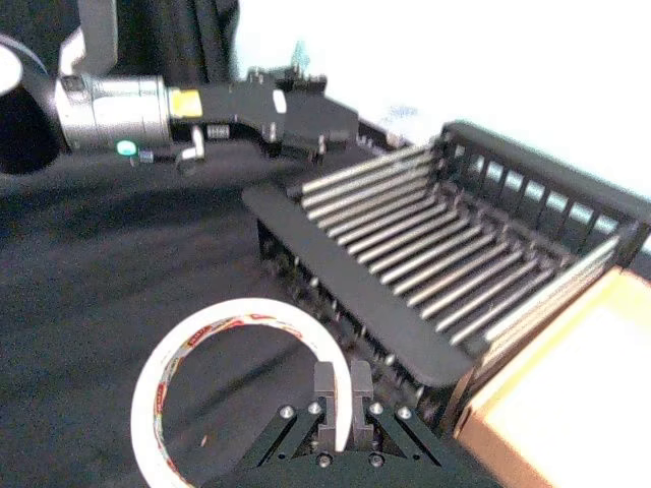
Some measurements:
Between the white tape @ 245,310 and the spot at pixel 526,431, the lens is nearest to the white tape @ 245,310.
The distance separating the spot at pixel 432,212 and the white tape @ 245,310 is roughly 0.300 m.
The distance from the camera to the black box @ 346,276 comes out to 0.253 m.
The black box @ 346,276 lies at a distance from the spot at pixel 196,69 of about 0.936 m.
